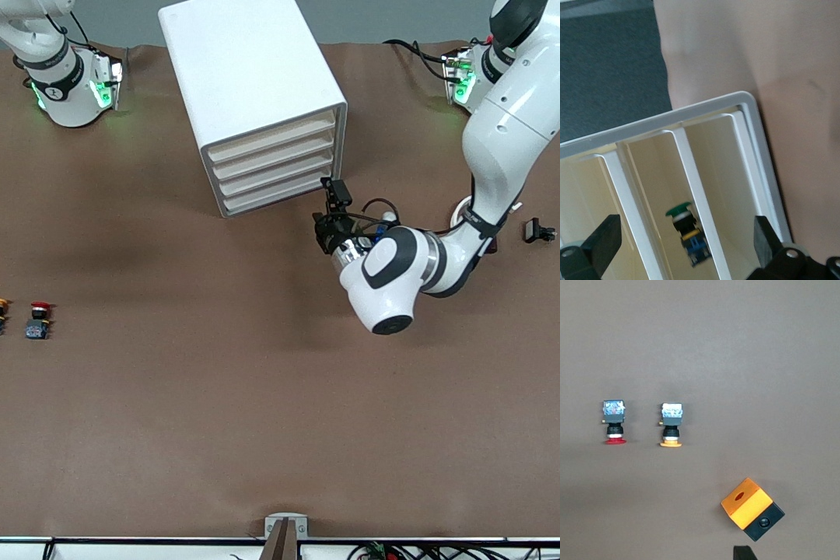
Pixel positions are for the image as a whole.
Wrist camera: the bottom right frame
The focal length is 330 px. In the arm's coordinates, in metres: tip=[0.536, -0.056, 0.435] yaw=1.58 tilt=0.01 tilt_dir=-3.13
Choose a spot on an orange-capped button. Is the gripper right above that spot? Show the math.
Orange-capped button: pixel (670, 424)
Spot straight below the gripper: (650, 441)
Gap right in the image ≈ 0.036 m
Gap up in the image ≈ 0.033 m
Image right, in the arm's axes = (cos(yaw), sin(yaw)) = (cos(1.58), sin(1.58)) = (-0.009, 1.000)
Image up, in the arm's axes = (-sin(yaw), cos(yaw)) = (-1.000, -0.009)
Move = gap right × image right + gap up × image up = 0.036 × (-0.009, 1.000) + 0.033 × (-1.000, -0.009) = (-0.033, 0.036) m
Target = tip + move = (0.536, -0.056) + (-0.033, 0.036) = (0.503, -0.020) m
Length of the move = √((-0.033)² + 0.036²) = 0.049 m
Lined up (within 0.02 m)? 0.049 ≥ 0.02, so no
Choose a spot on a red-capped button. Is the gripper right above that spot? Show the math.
Red-capped button: pixel (614, 423)
Spot straight below the gripper: (650, 441)
Gap right in the image ≈ -0.062 m
Gap up in the image ≈ 0.038 m
Image right, in the arm's axes = (cos(yaw), sin(yaw)) = (cos(1.58), sin(1.58)) = (-0.009, 1.000)
Image up, in the arm's axes = (-sin(yaw), cos(yaw)) = (-1.000, -0.009)
Move = gap right × image right + gap up × image up = -0.062 × (-0.009, 1.000) + 0.038 × (-1.000, -0.009) = (-0.037, -0.062) m
Target = tip + move = (0.536, -0.056) + (-0.037, -0.062) = (0.499, -0.118) m
Length of the move = √((-0.037)² + (-0.062)²) = 0.072 m
Lined up (within 0.02 m)? 0.072 ≥ 0.02, so no
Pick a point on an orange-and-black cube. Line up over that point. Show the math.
Orange-and-black cube: pixel (751, 509)
Spot straight below the gripper: (650, 441)
Gap right in the image ≈ 0.168 m
Gap up in the image ≈ -0.107 m
Image right, in the arm's axes = (cos(yaw), sin(yaw)) = (cos(1.58), sin(1.58)) = (-0.009, 1.000)
Image up, in the arm's axes = (-sin(yaw), cos(yaw)) = (-1.000, -0.009)
Move = gap right × image right + gap up × image up = 0.168 × (-0.009, 1.000) + (-0.107) × (-1.000, -0.009) = (0.105, 0.169) m
Target = tip + move = (0.536, -0.056) + (0.105, 0.169) = (0.641, 0.113) m
Length of the move = √(0.105² + 0.169²) = 0.199 m
Already lined up (within 0.02 m)? 0.199 ≥ 0.02, so no
